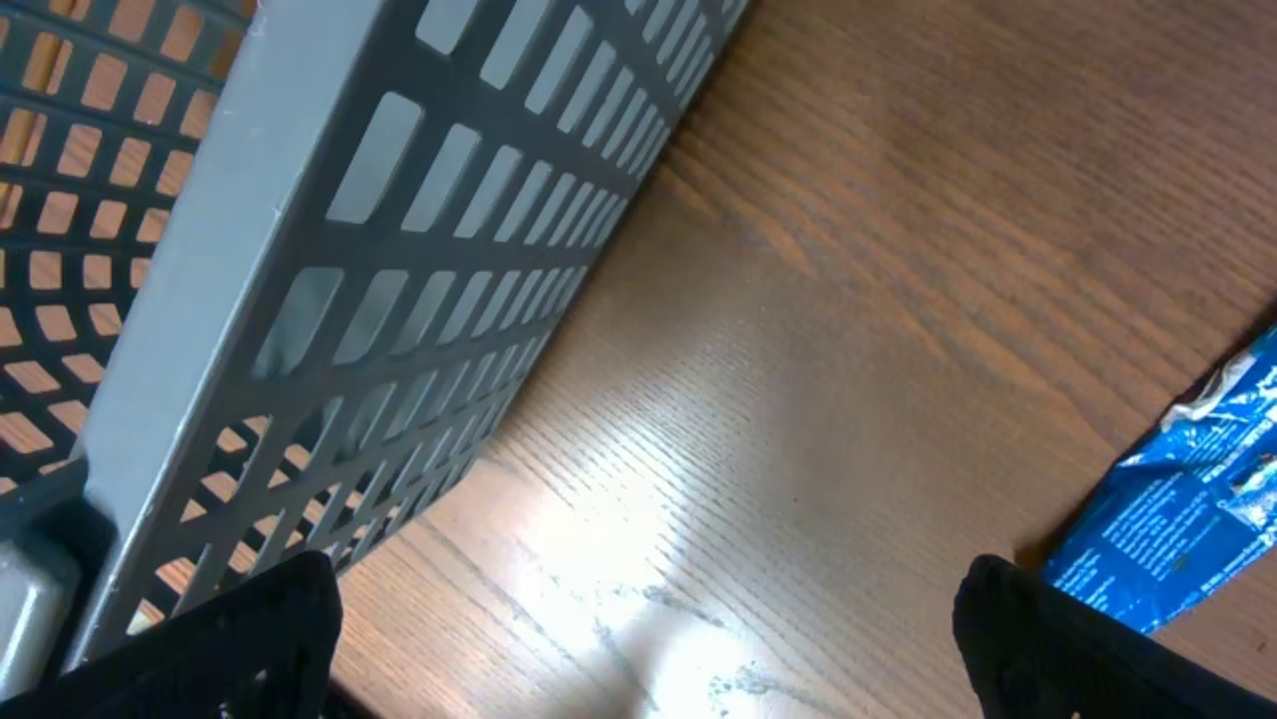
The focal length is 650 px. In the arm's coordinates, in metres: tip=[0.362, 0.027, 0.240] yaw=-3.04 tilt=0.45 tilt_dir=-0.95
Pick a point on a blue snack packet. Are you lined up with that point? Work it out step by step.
Blue snack packet: pixel (1178, 522)
Where the gripper would land: (751, 392)
Offset right in the image ≈ 0.183 m
Offset up in the image ≈ -0.046 m
Image right, in the arm's axes = (cos(yaw), sin(yaw)) = (cos(-3.04), sin(-3.04)) = (-0.995, -0.101)
Image up, in the arm's axes = (-sin(yaw), cos(yaw)) = (0.101, -0.995)
Move = offset right * image right + offset up * image up = 0.183 * (-0.995, -0.101) + (-0.046) * (0.101, -0.995) = (-0.187, 0.027) m
New position = tip + move = (0.362, 0.027) + (-0.187, 0.027) = (0.175, 0.054) m
Length of the move = sqrt((-0.187)^2 + 0.027^2) = 0.189 m
Lined up (within 0.02 m)? 0.189 >= 0.02, so no
